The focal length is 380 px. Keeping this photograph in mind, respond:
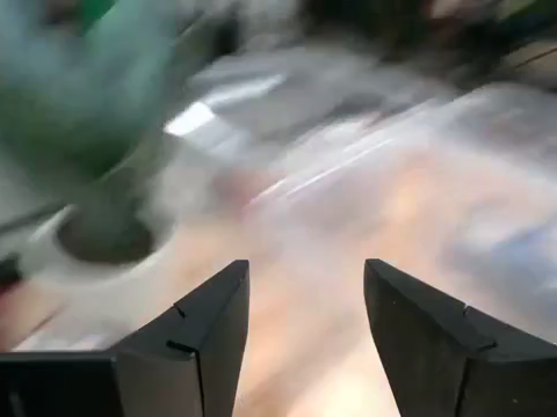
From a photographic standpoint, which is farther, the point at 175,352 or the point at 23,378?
the point at 175,352

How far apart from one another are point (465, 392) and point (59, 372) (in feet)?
0.19

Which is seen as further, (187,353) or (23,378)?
(187,353)

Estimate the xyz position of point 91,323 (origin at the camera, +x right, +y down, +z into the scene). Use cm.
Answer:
(-14.9, 9.2, 29.3)

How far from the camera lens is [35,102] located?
20.4 centimetres

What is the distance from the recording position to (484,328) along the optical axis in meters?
0.07

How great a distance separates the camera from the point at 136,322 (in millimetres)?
298

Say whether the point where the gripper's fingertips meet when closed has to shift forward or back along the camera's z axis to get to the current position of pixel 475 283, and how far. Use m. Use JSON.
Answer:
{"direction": "forward", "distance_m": 0.198}

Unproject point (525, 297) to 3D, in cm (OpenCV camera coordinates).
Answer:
(18.9, 6.8, 28.8)

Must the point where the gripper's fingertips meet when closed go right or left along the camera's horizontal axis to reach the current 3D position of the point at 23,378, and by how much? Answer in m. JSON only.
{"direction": "left", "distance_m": 0.032}

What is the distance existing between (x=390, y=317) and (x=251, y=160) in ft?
1.26

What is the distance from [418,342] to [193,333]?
44 millimetres

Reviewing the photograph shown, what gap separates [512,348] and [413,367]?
22 mm

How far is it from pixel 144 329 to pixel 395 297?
0.175ft

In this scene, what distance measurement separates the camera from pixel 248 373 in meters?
0.30

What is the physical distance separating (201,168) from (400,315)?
35.2 centimetres

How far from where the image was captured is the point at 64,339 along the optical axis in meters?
0.29

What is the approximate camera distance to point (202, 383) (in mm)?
60

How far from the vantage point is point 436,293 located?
0.08 meters

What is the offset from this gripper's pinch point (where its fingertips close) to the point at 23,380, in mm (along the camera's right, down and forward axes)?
(-32, -4, -75)

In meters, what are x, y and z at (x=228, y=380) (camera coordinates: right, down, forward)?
(-0.011, 0.036, 0.079)

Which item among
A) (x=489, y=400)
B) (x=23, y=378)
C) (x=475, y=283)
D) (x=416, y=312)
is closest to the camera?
(x=23, y=378)

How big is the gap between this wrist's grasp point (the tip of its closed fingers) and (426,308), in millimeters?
42

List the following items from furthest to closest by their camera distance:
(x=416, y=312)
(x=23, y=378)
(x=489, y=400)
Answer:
(x=416, y=312)
(x=489, y=400)
(x=23, y=378)

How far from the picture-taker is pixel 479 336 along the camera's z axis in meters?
0.06

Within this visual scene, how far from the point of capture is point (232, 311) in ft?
0.26

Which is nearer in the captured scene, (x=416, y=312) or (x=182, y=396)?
(x=182, y=396)
